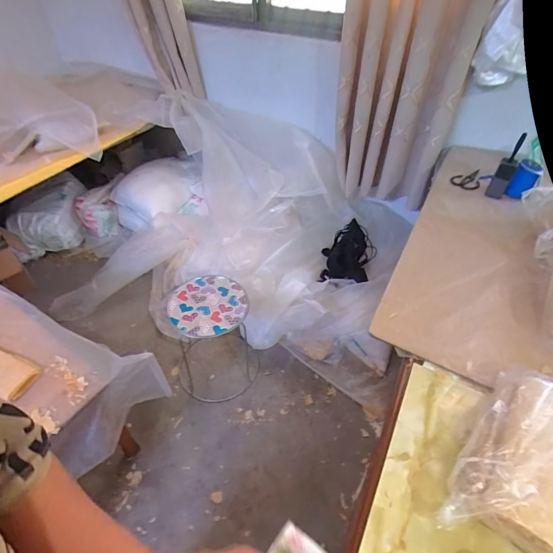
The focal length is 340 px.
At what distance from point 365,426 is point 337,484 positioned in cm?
22.8

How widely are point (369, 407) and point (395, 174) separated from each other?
1.029 meters

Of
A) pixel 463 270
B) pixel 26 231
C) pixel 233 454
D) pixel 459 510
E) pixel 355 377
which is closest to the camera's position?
pixel 459 510

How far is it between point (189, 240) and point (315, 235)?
2.168ft

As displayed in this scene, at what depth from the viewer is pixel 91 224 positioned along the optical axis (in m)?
1.908

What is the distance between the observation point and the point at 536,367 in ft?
2.427

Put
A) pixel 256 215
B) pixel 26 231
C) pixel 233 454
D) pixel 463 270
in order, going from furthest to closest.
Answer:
1. pixel 26 231
2. pixel 256 215
3. pixel 233 454
4. pixel 463 270

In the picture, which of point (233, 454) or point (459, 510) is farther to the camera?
point (233, 454)

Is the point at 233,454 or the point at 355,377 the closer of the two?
the point at 233,454

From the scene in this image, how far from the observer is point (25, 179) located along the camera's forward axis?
1343 millimetres

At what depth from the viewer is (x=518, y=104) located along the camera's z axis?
1308 mm

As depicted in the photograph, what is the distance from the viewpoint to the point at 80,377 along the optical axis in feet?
3.001

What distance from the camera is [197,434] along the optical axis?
4.135ft

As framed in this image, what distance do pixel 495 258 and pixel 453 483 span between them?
0.661 meters

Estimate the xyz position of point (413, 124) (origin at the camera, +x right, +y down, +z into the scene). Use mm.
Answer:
(565, -629, 1423)

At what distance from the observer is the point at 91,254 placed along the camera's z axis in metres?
1.933

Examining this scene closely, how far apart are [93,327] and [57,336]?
27.27 inches

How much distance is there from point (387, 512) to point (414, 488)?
65mm

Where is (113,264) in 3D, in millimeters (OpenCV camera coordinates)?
(-823, -61, 1737)

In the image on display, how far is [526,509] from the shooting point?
503 mm

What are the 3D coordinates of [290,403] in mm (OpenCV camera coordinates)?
(55, 501, 1359)

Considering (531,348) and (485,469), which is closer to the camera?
(485,469)

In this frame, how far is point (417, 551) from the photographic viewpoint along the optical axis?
0.532 m
